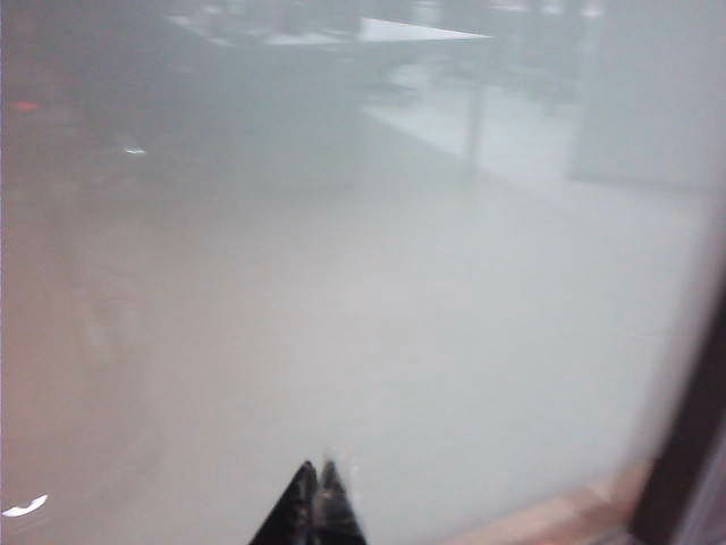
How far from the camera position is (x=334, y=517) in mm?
80
